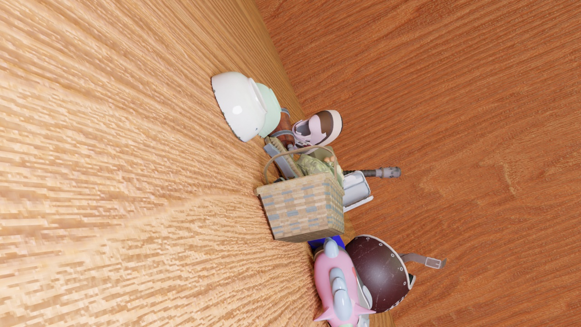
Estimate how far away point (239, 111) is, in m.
0.835
